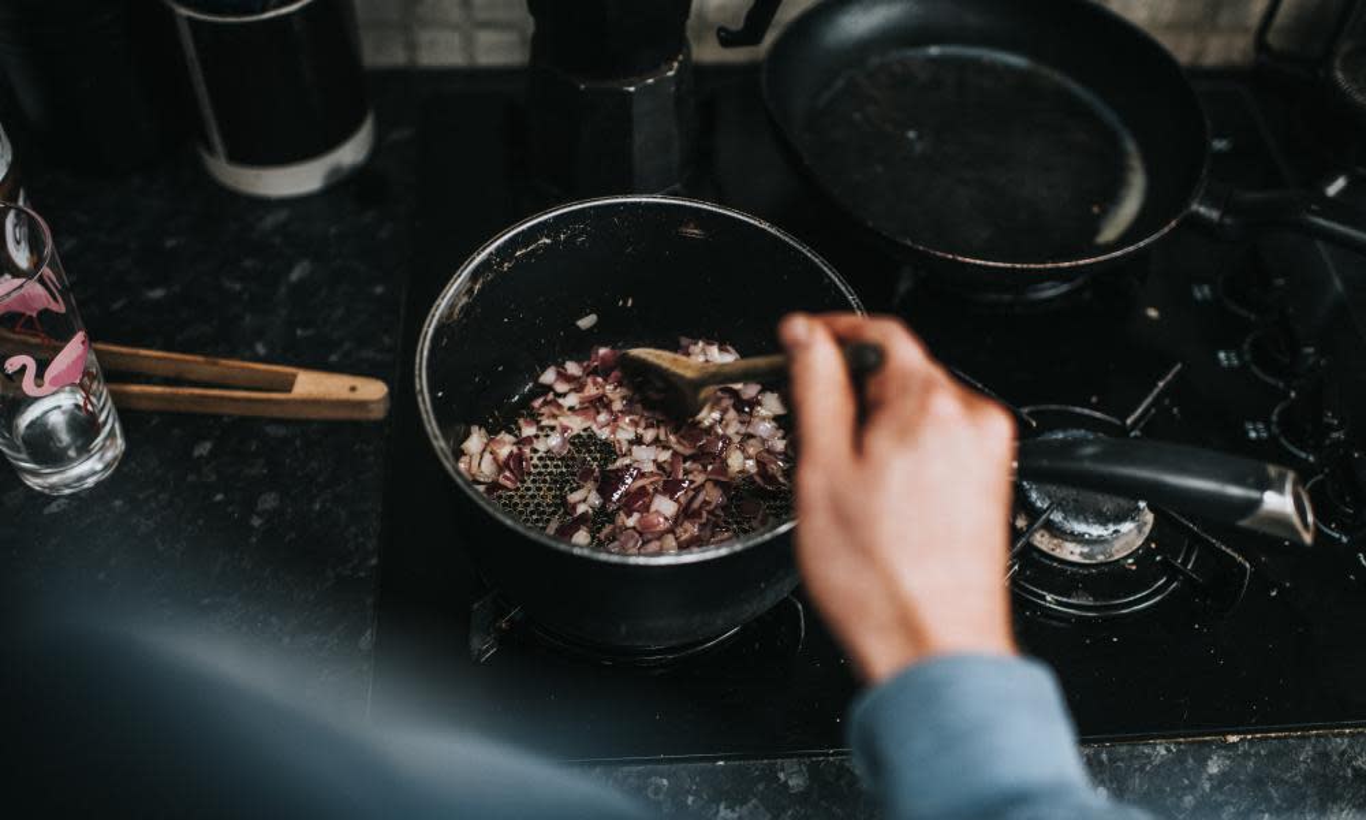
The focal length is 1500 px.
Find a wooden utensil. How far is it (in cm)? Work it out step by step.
Position in the image: (247, 387)
Edges: (100, 362), (387, 403)
Span in pixels = sqrt((387 - 100)^2 + (403 - 362)^2) = 290 px
True span: about 14.0 cm
Depth = focal length * true span / span in pixels = 1500 * 14.0 / 290 = 72.4 cm
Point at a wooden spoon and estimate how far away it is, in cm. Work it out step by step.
Position in the image: (708, 376)
Edges: (631, 379), (880, 360)
Span in pixels = sqrt((880 - 631)^2 + (379 - 360)^2) = 250 px
True span: about 10.7 cm
Depth = focal length * true span / span in pixels = 1500 * 10.7 / 250 = 64.2 cm
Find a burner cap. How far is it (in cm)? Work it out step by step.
Position in the image: (1086, 518)
Edges: (1021, 481), (1138, 547)
Span in pixels = sqrt((1138 - 1021)^2 + (547 - 481)^2) = 134 px
True span: about 6.2 cm
Depth = focal length * true span / span in pixels = 1500 * 6.2 / 134 = 69.4 cm
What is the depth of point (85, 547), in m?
0.69
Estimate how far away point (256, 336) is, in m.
0.77
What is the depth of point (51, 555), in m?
0.68
